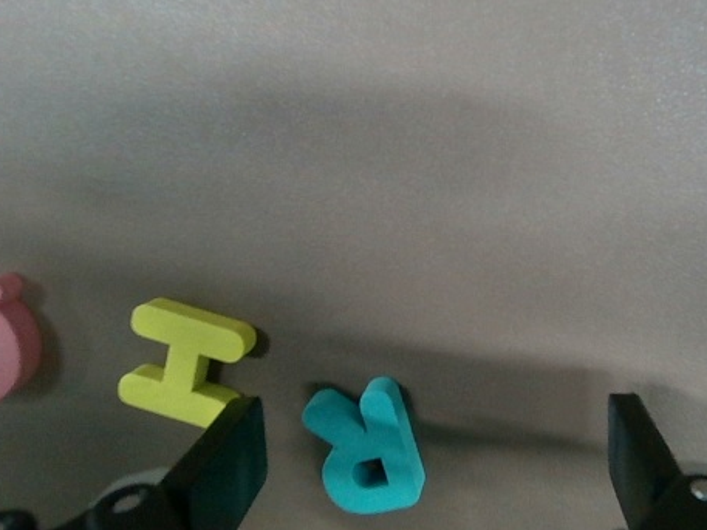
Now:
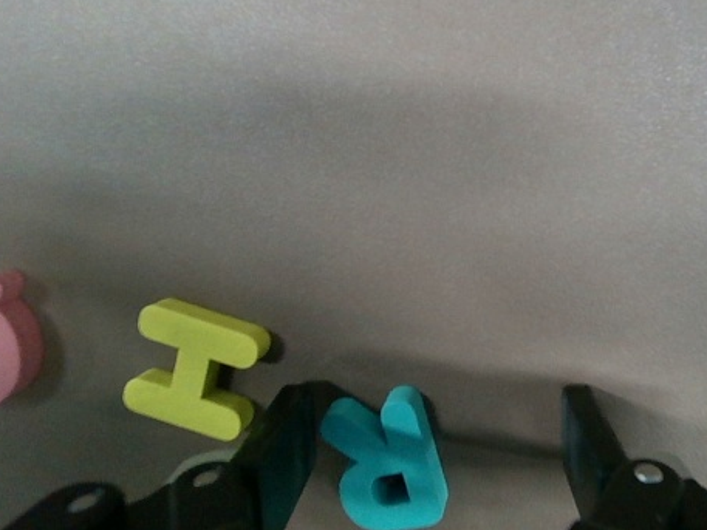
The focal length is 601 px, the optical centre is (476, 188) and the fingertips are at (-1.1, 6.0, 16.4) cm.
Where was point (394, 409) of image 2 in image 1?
[372, 399]
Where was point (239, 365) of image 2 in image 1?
[226, 360]
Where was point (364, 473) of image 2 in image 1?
[345, 458]
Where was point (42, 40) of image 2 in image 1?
[36, 57]
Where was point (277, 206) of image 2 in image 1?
[261, 210]
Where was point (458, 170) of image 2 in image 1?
[429, 175]
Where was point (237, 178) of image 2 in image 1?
[222, 184]
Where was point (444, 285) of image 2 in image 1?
[419, 281]
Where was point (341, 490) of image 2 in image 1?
[323, 474]
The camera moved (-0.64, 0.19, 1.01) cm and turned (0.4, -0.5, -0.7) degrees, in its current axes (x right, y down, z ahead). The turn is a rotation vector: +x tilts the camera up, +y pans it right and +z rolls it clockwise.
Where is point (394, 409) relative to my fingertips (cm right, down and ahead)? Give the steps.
Same point in image 1: (372, 399)
Lens distortion: small
Corrected for the turn = (372, 399) rotated by (-0.4, 0.5, 0.7) degrees = (375, 402)
Disparity in x = 375 − 394 = -19 px
Pixels from centre = 375 − 476 = -101 px
Depth = (focal length × move right − pixels from centre × move ahead) ÷ disparity = (601 × (-0.64) − (-101) × 1.01) ÷ (-19) = (-384.64 − (-102.01)) ÷ (-19) = -282.63 ÷ (-19) = 14.9 cm
Right of the camera = (x − centre x) × depth ÷ focal length = (394 − 476) × 14.9 ÷ 601 = -2.0 cm
Down from the camera = (y − centre y) × depth ÷ focal length = (409 − 188) × 14.9 ÷ 601 = 5.5 cm
Offset = (right, down, depth) − fingertips = (-2.0, 5.5, 14.9) − (-1.1, 6.0, 16.4) = (-0.9, -0.5, -1.5) cm
Between the fingers? yes
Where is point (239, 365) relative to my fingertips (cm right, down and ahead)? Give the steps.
Same point in image 1: (226, 360)
Lens distortion: small
Corrected for the turn = (226, 360) rotated by (-0.4, 0.5, 0.7) degrees = (230, 361)
Disparity in x = 230 − 239 = -9 px, too small to triangulate
Depth by eye ≈ 14.6 cm
Right of the camera = (x − centre x) × depth ÷ focal length = (239 − 476) × 14.6 ÷ 601 = -5.8 cm
Down from the camera = (y − centre y) × depth ÷ focal length = (365 − 188) × 14.6 ÷ 601 = 4.3 cm
Offset = (right, down, depth) − fingertips = (-5.8, 4.3, 14.6) − (-1.1, 6.0, 16.4) = (-4.7, -1.7, -1.8) cm
Between the fingers? no
